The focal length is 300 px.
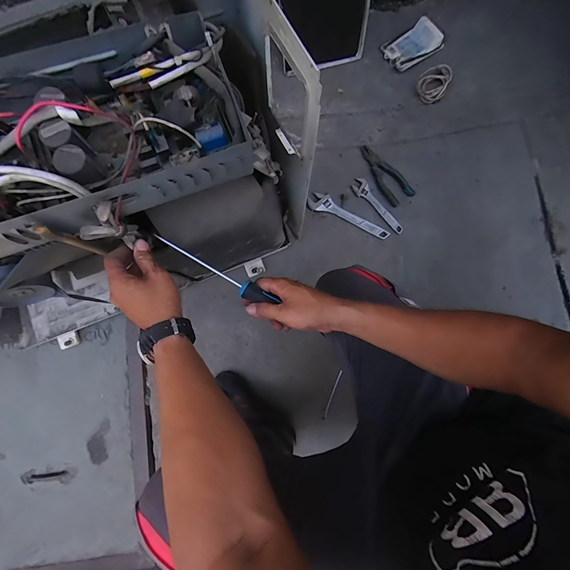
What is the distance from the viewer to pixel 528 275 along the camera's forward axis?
0.752m

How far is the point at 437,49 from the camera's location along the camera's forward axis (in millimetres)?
883

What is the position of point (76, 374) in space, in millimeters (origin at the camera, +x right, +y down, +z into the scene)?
(-564, 240, 814)

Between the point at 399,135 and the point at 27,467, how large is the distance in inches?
53.67

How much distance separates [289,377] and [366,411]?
0.334 m

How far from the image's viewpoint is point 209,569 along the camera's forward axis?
232 mm

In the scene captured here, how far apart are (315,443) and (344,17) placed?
115.7cm

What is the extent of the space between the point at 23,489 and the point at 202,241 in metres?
0.837

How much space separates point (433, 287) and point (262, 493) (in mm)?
700

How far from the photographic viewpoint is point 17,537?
0.759m

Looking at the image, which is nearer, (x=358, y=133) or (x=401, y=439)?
(x=401, y=439)

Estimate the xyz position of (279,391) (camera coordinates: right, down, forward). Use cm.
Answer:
(-1.5, 28.2, 79.5)

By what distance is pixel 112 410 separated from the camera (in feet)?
2.649

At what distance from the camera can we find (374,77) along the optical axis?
36.48 inches

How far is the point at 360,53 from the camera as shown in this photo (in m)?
0.924

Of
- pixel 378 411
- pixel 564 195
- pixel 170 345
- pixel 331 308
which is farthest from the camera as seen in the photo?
pixel 564 195

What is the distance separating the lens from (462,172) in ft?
2.692

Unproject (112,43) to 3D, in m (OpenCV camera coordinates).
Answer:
(-0.204, -0.284, 0.355)

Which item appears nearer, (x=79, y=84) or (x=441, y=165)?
(x=79, y=84)

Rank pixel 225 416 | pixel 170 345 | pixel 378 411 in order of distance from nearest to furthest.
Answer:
pixel 225 416 → pixel 170 345 → pixel 378 411

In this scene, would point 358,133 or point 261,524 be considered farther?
point 358,133

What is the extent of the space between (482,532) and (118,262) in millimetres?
466

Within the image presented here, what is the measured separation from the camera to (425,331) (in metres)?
0.373
